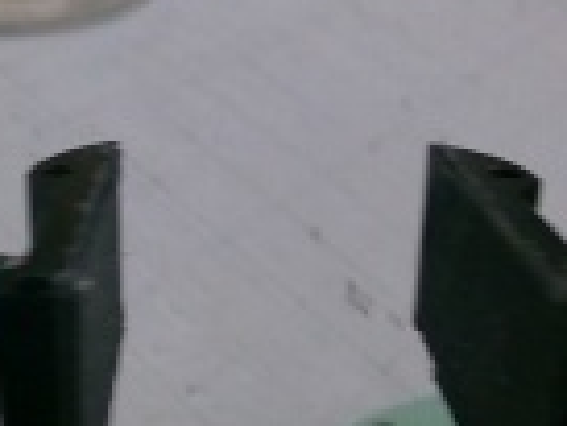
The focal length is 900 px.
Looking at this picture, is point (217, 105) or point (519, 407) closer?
point (519, 407)

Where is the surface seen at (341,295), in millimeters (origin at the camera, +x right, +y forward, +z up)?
(13, 211, -19)

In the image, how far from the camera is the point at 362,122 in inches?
10.31

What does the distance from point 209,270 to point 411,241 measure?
5.5cm

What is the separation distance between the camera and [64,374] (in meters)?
0.08

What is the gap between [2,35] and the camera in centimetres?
24.9

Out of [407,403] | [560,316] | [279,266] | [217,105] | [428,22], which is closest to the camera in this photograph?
[560,316]

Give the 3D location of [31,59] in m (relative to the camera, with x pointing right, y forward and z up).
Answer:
(-0.071, 0.244, 0.043)

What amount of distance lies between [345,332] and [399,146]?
0.239 ft

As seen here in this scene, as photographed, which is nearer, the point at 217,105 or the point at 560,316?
the point at 560,316

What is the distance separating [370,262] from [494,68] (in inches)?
4.36

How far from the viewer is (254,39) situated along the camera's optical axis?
0.914ft

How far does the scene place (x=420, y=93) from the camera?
28.0 cm

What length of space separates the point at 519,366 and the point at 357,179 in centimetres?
15.8

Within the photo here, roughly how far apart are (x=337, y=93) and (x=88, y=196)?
7.35 inches

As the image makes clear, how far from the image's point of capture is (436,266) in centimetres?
11.6

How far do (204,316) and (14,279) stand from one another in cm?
12.2

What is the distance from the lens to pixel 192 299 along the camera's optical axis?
199mm

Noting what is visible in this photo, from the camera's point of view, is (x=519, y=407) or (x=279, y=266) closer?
(x=519, y=407)

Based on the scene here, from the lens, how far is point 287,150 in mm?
244

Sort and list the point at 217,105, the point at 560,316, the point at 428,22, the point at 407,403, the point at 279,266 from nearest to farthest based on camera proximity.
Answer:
the point at 560,316
the point at 407,403
the point at 279,266
the point at 217,105
the point at 428,22

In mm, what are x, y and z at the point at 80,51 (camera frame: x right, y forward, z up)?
(-58, 252, 46)

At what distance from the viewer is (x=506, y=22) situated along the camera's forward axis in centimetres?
32.7
